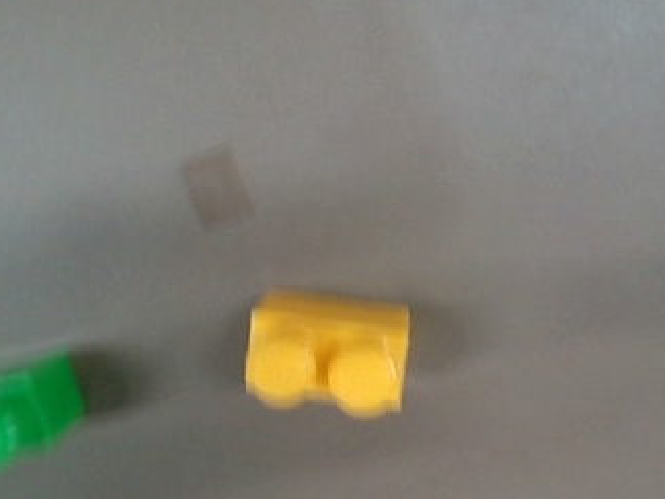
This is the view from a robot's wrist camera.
Q1. the yellow block at [327, 350] how wide
A. 4 centimetres
B. 3 centimetres
C. 10 centimetres
D. 6 centimetres
A1. D

Q2. What distance is the yellow block at [327, 350] from the camera at?
A. 53 centimetres
B. 32 centimetres
A2. B

